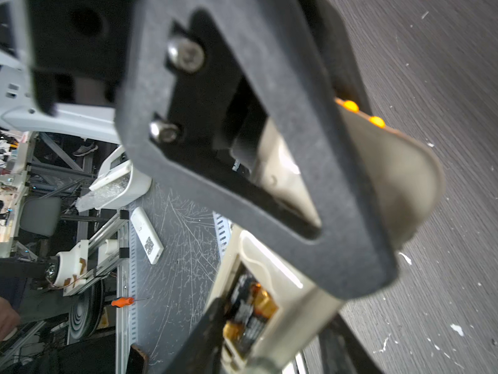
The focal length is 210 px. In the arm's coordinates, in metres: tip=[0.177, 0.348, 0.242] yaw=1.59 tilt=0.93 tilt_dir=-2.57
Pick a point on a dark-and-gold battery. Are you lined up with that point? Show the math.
Dark-and-gold battery: pixel (249, 304)
Going straight down, the gripper lands at: (269, 308)
Gap right in the picture ~ -0.002 m
Gap up in the picture ~ 0.003 m
Picture right, in the arm's axes = (cos(yaw), sin(yaw)) = (cos(1.59), sin(1.59)) = (-0.019, 1.000)
Picture up, in the arm's axes = (-sin(yaw), cos(yaw)) = (-1.000, -0.019)
Move = gap right * picture right + gap up * picture up = -0.002 * (-0.019, 1.000) + 0.003 * (-1.000, -0.019) = (-0.003, -0.002) m
New position = tip + move = (0.177, 0.348) + (-0.003, -0.002) = (0.174, 0.346) m
Distance to move = sqrt((-0.003)**2 + (-0.002)**2) = 0.004 m
Lined up (within 0.02 m)? 0.004 < 0.02, so yes
